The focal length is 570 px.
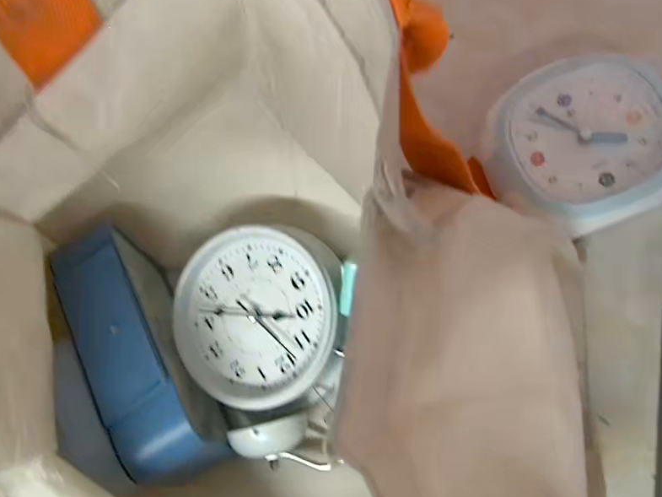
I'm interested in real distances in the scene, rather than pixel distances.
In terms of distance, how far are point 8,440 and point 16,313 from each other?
5.1 cm

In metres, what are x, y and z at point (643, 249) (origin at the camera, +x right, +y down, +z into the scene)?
(0.177, 0.002, 0.357)

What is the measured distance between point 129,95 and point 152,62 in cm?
1.8

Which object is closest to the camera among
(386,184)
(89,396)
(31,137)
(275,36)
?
(386,184)

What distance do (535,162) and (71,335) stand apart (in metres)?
0.288

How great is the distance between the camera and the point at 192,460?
307 millimetres

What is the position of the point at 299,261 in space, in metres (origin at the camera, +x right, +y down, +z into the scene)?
(-0.021, 0.008, 0.349)

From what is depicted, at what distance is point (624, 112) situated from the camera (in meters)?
0.353

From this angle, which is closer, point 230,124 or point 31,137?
point 31,137

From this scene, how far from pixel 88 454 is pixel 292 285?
0.146m

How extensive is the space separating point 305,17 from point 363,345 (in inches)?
5.25

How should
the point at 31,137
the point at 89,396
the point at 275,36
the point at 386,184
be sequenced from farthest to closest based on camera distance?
the point at 89,396, the point at 275,36, the point at 31,137, the point at 386,184

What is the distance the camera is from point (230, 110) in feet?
1.039

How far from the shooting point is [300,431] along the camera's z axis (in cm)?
33.6

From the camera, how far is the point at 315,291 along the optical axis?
1.127ft

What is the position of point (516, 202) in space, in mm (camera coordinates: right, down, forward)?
(106, -25, 353)

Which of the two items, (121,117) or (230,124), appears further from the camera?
(230,124)

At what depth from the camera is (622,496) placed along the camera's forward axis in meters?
0.323

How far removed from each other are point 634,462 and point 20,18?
36.3 cm

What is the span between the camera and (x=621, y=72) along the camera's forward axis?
35.7cm

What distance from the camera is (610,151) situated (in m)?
0.349

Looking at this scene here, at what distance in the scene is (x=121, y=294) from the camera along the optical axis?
1.034ft
